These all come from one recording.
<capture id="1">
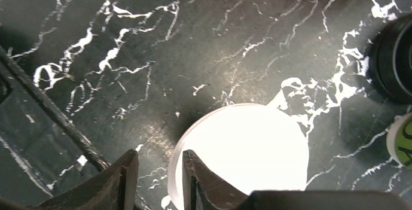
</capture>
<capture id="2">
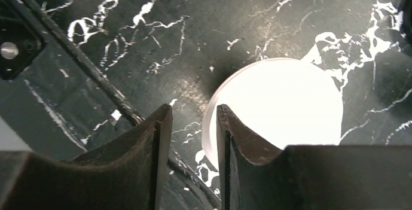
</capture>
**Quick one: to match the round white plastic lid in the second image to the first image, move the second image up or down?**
down

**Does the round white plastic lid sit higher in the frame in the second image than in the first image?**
yes

